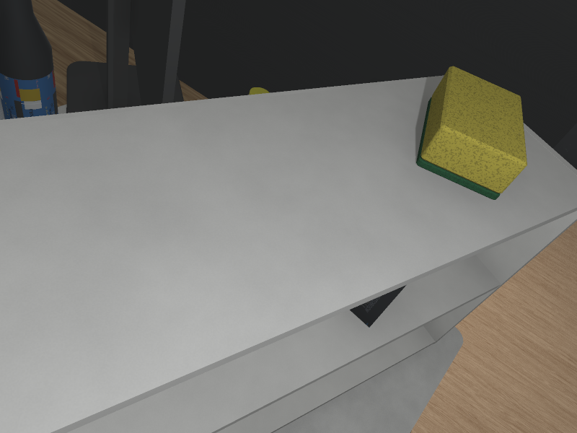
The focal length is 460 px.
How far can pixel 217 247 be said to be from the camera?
23.8 cm

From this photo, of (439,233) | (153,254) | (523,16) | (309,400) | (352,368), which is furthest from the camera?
(523,16)

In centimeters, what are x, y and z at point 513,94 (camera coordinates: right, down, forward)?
(18.2, -9.8, 37.3)

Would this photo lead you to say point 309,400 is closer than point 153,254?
No

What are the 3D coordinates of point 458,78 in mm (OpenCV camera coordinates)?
(134, -109, 364)

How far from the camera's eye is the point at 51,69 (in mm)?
533

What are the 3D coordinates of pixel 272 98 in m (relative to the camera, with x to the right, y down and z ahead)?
(-0.012, -0.087, 0.339)

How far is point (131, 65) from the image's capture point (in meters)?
0.759

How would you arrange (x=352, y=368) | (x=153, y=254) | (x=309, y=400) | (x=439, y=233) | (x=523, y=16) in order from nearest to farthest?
(x=153, y=254), (x=439, y=233), (x=309, y=400), (x=352, y=368), (x=523, y=16)

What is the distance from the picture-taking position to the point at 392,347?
552 mm

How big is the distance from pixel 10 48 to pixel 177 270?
411 millimetres

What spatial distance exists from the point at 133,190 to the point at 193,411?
0.161 meters

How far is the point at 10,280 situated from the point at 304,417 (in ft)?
1.174

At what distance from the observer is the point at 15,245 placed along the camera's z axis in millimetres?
208

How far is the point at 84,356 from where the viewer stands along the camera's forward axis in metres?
0.185

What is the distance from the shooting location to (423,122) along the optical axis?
14.92 inches

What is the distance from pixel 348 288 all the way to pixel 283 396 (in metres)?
0.137

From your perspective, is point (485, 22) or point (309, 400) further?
point (485, 22)

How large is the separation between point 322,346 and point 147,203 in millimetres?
198

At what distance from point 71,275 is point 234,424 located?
29.8 centimetres

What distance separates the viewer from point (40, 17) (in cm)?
79.1

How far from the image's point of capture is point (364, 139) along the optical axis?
339 millimetres
